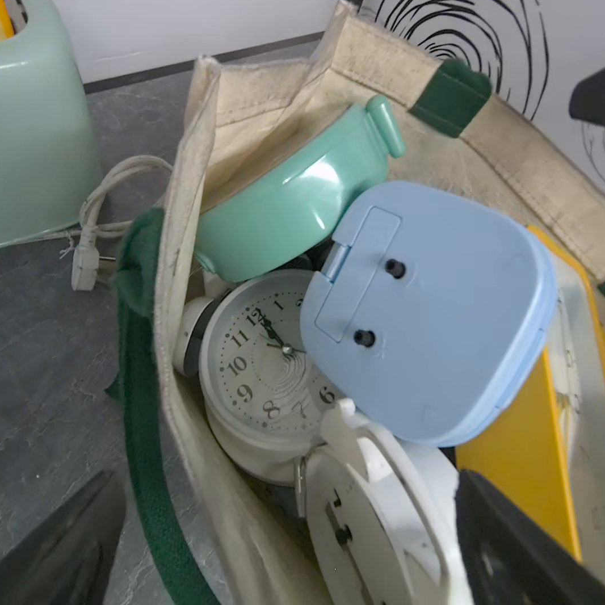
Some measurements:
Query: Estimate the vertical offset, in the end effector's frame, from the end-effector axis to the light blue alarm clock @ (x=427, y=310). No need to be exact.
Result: Estimate: 1 centimeter up.
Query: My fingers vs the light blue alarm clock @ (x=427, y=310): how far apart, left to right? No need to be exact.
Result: Best guess: 5 centimeters to the right.
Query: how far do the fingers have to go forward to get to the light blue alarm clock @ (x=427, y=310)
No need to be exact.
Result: 6 centimeters.
